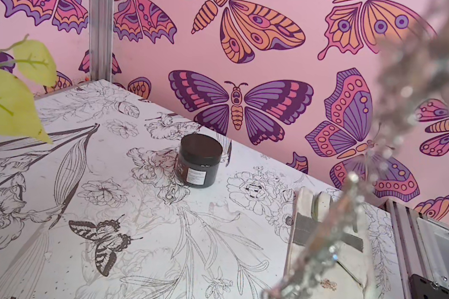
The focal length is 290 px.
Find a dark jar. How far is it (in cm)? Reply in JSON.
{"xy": [199, 154], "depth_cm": 46.2}
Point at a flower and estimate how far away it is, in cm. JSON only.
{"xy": [101, 192], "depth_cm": 41.9}
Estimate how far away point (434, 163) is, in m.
0.592
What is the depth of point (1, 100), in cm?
20.9
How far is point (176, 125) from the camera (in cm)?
62.5
